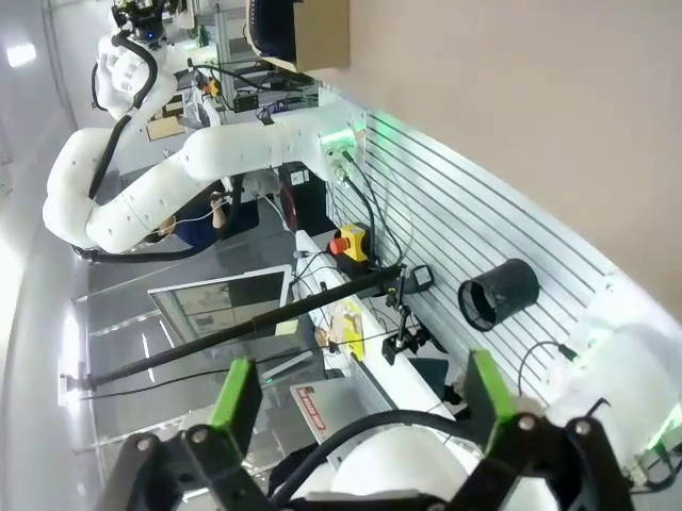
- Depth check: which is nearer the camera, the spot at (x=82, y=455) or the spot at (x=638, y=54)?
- the spot at (x=638, y=54)
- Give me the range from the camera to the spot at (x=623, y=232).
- It's 9.6 inches away.
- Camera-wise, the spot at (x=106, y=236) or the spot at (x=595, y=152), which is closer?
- The spot at (x=595, y=152) is closest.
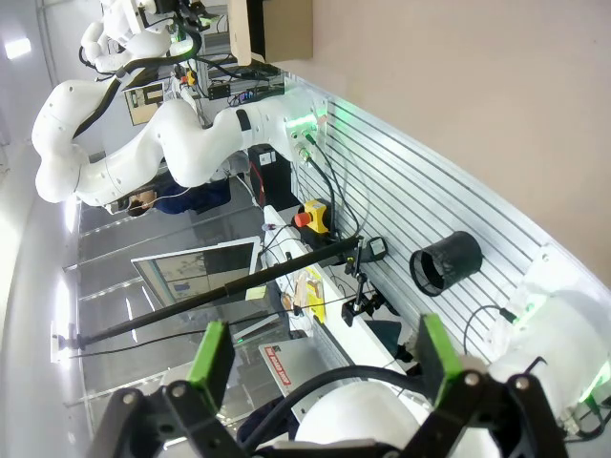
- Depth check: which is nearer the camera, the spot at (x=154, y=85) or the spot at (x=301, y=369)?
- the spot at (x=301, y=369)
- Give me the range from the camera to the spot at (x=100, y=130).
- It's 195.4 inches away.
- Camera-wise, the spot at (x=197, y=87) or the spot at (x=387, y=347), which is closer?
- The spot at (x=387, y=347) is closest.
